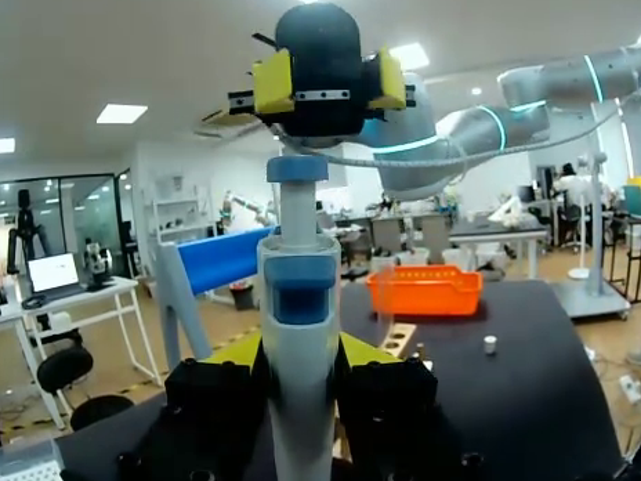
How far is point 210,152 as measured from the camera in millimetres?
5234

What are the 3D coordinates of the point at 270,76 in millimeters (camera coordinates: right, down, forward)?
(-29, -99, 157)

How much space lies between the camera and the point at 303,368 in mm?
92

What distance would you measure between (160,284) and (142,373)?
2.021 meters

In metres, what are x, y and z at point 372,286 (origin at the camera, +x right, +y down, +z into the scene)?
(0.131, 0.117, 0.727)

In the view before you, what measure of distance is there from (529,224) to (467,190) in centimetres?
344.7

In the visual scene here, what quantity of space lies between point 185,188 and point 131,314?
2517 mm

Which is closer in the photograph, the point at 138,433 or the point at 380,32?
the point at 138,433

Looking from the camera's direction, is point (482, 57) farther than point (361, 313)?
Yes

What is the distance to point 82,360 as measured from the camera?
2.897 feet

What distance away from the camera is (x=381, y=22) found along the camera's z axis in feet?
6.883

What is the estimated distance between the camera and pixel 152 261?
14.060 feet

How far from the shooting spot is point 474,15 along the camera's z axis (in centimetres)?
185.2

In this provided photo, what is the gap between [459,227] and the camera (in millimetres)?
2129

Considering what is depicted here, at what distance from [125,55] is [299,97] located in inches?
110.74

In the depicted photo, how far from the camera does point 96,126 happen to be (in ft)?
9.832

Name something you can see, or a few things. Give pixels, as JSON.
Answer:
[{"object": "white-and-blue pipette", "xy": [299, 296]}]

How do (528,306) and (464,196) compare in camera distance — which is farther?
(464,196)
